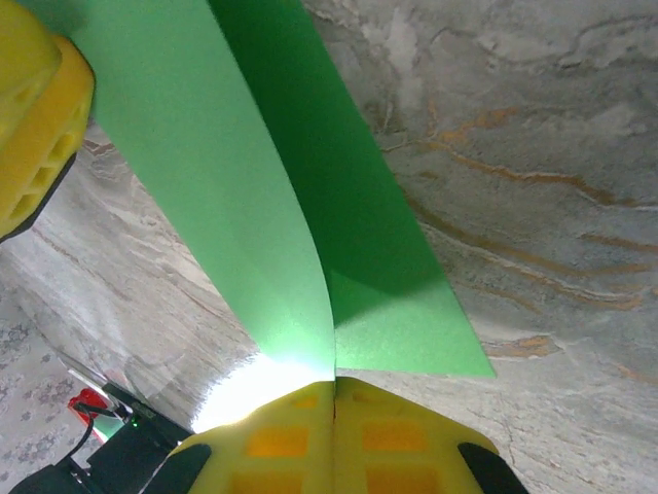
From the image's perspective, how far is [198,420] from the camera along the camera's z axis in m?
0.321

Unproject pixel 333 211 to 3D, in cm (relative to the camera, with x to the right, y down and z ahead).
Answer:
(0.1, -0.9, 10.2)

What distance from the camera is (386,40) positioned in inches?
2.83

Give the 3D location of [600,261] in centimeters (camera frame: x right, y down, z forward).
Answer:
(4.9, 0.3, 7.2)

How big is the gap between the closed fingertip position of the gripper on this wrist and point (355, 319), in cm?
3.3

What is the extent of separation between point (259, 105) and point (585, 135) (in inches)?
2.69

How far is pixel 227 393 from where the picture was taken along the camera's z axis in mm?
238

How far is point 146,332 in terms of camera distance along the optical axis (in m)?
0.267

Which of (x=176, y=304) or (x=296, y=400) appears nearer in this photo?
(x=296, y=400)

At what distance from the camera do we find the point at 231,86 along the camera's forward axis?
9.8 cm

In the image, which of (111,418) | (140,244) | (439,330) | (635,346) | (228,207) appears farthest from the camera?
(111,418)

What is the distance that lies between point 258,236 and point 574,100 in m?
0.091

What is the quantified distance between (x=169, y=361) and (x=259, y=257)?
7.16 inches

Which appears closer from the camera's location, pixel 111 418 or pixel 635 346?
pixel 635 346

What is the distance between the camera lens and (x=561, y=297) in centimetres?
8.0

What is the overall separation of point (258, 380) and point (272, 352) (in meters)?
0.036

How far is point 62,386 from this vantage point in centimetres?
62.5

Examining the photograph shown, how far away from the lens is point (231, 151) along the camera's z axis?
0.111 metres

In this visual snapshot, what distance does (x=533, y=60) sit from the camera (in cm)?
6.1

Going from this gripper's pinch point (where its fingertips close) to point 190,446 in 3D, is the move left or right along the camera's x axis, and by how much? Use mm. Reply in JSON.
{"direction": "left", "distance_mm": 23}

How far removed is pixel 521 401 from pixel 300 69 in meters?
0.097

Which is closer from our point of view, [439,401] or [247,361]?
[439,401]

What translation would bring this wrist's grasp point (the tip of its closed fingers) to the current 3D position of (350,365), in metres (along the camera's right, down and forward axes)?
(0.006, 0.006, 0.046)

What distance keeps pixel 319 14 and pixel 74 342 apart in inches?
19.79

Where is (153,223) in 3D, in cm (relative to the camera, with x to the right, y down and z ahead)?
(-7.4, -1.0, 16.8)

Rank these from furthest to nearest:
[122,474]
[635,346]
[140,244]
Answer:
[122,474] > [140,244] > [635,346]

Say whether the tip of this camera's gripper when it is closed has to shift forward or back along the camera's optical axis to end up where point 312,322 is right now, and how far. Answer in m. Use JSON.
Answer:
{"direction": "forward", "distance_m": 0.044}
